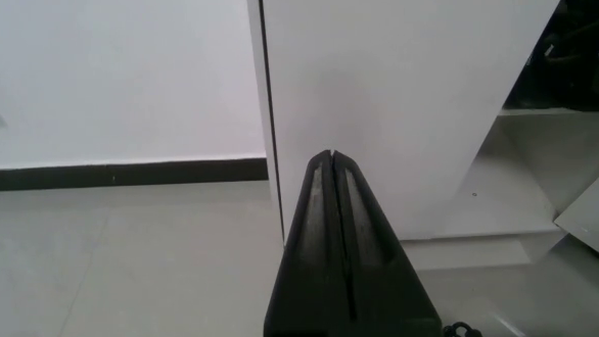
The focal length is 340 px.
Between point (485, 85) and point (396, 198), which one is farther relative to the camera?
point (396, 198)

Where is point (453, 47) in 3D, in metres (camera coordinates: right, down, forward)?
(0.109, -0.086, 0.234)

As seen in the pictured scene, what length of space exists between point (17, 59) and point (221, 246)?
1.274ft

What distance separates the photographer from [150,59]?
18.11 inches

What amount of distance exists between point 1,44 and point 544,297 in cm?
85.6

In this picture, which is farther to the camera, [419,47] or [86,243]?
[86,243]

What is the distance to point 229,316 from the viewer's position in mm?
479

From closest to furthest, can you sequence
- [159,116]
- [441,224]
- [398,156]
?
1. [398,156]
2. [441,224]
3. [159,116]

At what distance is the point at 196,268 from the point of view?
52.4cm

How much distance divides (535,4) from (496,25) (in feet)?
0.081

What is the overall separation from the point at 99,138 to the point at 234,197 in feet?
0.794

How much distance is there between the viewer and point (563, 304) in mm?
490

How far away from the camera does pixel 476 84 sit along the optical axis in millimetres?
256

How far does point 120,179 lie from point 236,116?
255mm

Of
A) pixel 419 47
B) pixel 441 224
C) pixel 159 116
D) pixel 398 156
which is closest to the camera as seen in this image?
pixel 419 47

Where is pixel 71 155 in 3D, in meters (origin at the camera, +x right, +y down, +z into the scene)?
(-0.395, -0.022, 0.570)

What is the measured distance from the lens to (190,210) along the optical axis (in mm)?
588

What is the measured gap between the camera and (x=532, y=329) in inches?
18.46

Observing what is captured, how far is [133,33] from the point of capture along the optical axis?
0.435m

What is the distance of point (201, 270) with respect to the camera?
0.523 m

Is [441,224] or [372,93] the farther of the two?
[441,224]

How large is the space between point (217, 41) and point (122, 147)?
262 mm

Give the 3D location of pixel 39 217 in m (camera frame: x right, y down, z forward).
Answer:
(-0.464, 0.087, 0.585)
